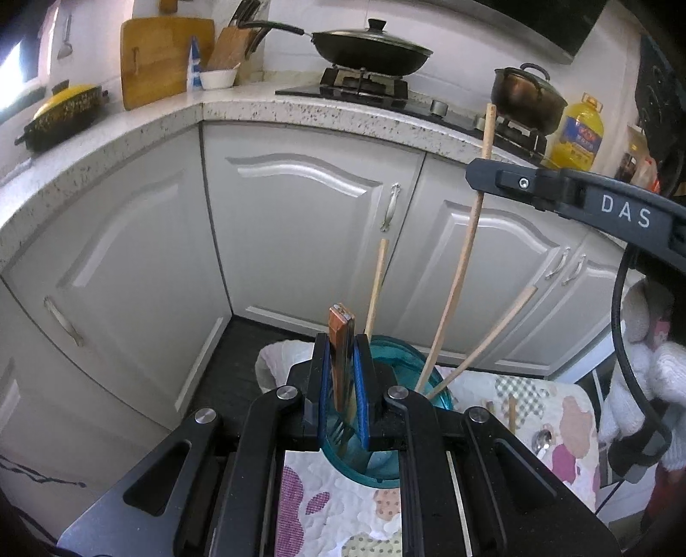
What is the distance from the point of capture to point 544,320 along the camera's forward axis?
62.3 centimetres

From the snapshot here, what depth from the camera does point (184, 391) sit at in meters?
0.603

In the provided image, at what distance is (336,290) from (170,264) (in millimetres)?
416

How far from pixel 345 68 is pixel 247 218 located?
461 mm

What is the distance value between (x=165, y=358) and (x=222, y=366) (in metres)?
0.285

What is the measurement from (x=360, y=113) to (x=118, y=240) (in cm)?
43.9

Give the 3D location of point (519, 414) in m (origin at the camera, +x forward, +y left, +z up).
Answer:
(0.299, -0.278, -0.207)

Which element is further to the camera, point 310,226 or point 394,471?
point 310,226

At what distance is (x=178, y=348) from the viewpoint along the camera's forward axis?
1.858ft

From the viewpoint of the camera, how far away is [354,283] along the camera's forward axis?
66.4cm

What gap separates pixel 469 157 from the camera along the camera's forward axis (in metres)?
0.370

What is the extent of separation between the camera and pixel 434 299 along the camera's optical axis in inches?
25.63

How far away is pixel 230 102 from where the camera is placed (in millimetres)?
368

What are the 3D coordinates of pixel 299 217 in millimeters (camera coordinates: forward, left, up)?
(552, 86, 134)

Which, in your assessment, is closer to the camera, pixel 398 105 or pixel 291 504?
pixel 291 504

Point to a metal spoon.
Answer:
(541, 440)

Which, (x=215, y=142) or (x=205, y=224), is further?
(x=205, y=224)

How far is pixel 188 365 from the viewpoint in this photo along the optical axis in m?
0.628

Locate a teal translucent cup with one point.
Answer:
(409, 360)

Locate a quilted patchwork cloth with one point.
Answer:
(570,424)

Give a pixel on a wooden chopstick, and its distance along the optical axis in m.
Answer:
[511, 414], 0.300 m
